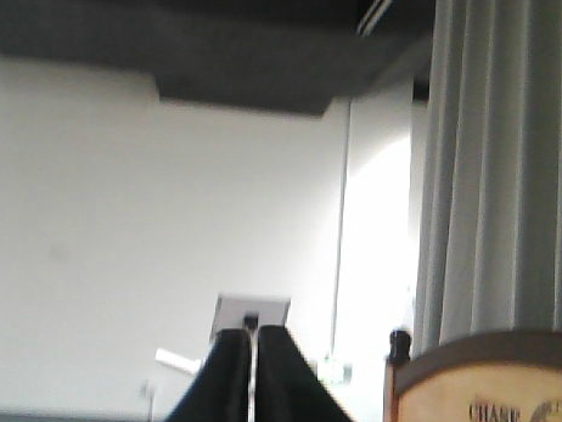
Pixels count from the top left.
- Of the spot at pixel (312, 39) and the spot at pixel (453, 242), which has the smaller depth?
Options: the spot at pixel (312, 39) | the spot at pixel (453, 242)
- the spot at pixel (453, 242)
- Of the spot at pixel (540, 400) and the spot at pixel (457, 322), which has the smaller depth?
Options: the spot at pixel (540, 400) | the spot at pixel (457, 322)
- the spot at pixel (540, 400)
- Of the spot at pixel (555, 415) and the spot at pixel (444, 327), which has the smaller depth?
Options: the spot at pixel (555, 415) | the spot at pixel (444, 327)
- the spot at pixel (555, 415)
